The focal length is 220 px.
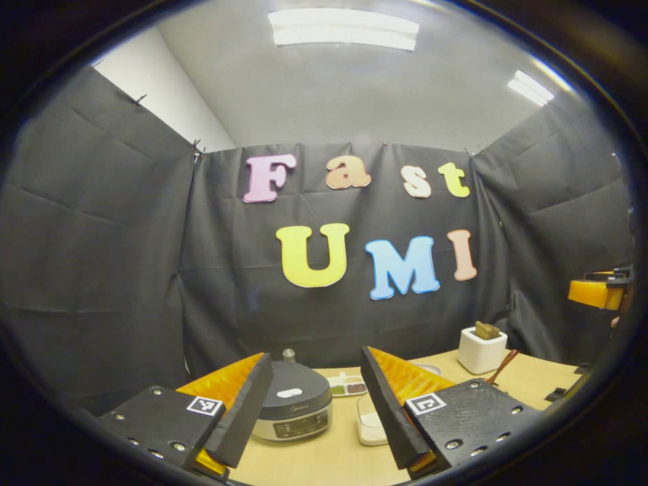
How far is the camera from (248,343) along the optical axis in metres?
0.90

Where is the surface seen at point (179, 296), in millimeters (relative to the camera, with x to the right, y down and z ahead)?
(-749, 317, 905)

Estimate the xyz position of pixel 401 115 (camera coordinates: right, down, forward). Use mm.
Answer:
(979, -1777, 2102)

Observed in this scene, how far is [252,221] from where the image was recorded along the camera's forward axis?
1091 mm

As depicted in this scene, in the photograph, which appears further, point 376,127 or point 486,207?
point 376,127

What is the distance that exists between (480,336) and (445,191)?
38.39 inches

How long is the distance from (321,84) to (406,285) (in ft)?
8.03

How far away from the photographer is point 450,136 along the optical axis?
7.203 feet

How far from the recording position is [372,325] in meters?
0.95

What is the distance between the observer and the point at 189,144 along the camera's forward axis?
113.5 cm

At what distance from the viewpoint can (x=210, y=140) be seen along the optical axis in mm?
2117

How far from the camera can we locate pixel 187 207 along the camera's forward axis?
1.10m

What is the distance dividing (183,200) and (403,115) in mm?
2580

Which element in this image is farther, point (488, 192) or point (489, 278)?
point (488, 192)

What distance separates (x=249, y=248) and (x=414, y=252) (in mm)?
843

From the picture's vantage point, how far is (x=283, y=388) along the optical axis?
378 mm

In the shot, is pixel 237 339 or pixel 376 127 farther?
pixel 376 127

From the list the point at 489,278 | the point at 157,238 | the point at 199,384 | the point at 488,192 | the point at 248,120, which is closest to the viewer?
the point at 199,384

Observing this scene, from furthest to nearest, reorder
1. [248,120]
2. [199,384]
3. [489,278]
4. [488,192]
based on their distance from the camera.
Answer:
[248,120] > [488,192] > [489,278] > [199,384]

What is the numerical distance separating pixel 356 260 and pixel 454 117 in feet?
8.18

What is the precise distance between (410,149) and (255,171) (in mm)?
1037

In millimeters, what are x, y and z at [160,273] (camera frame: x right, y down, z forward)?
(-801, 171, 827)

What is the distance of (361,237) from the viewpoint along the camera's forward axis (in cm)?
107.0
